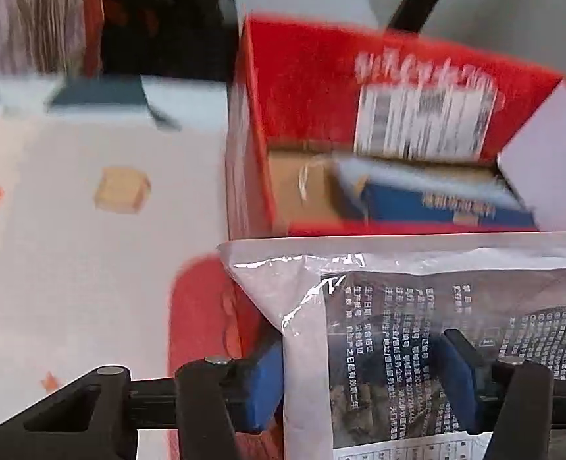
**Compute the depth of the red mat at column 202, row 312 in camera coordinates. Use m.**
around 0.314 metres

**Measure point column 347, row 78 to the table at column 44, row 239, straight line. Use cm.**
around 27.0 centimetres

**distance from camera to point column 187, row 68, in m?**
around 0.981 metres

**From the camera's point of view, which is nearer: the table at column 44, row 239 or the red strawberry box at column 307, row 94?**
the table

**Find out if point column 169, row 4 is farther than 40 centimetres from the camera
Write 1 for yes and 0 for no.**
1

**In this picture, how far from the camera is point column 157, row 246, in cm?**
around 34.7 centimetres

